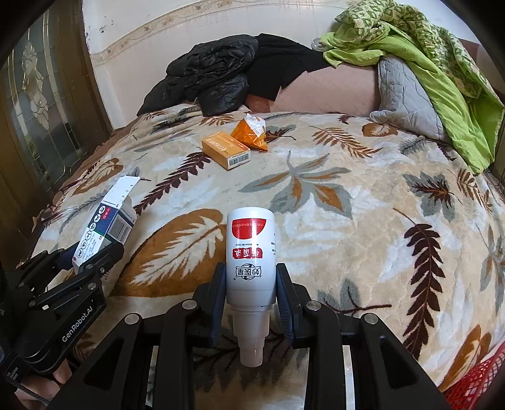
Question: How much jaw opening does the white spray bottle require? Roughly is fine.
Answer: Just about 3 centimetres.

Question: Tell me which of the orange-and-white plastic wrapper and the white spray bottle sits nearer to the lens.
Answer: The white spray bottle sits closer.

